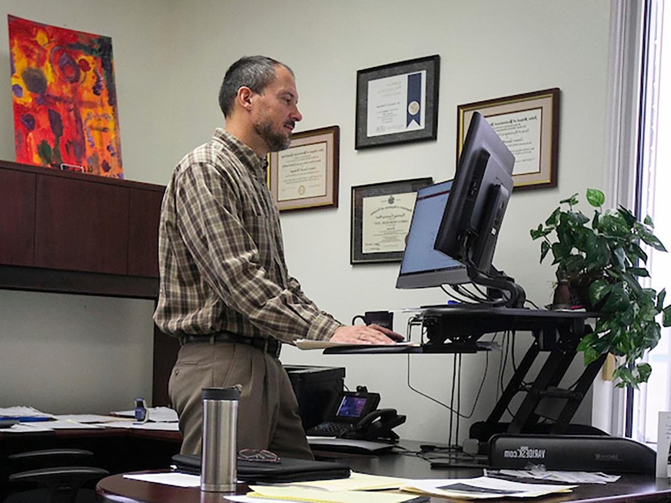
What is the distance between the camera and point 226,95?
9.07 ft

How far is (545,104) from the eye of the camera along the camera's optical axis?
3.58 m

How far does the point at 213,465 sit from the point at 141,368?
3.09 meters

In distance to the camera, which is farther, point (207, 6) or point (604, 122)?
point (207, 6)

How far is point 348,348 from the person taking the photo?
7.35 feet

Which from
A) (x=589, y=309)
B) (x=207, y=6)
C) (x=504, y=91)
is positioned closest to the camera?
(x=589, y=309)

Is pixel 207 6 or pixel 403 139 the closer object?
pixel 403 139

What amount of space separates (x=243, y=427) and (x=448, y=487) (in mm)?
707

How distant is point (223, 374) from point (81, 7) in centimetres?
261

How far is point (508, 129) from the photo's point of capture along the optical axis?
3.66m

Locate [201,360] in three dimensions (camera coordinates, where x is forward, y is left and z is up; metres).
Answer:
(2.48, 0.32, -0.26)

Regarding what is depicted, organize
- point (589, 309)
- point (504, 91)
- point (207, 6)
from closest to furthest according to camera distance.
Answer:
point (589, 309) < point (504, 91) < point (207, 6)

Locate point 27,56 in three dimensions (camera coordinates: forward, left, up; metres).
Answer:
(4.10, 1.25, 0.79)

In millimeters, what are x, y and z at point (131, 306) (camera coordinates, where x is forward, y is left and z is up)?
(4611, 919, -249)

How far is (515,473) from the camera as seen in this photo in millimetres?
2181

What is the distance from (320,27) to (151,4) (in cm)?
98

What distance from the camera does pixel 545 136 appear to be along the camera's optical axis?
11.7ft

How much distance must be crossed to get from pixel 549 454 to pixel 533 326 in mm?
828

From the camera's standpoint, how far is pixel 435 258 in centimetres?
317

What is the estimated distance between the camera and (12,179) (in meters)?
3.77

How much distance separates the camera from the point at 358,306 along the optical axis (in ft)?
13.3

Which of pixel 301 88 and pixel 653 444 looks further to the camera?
pixel 301 88

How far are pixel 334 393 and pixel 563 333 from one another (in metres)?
0.84
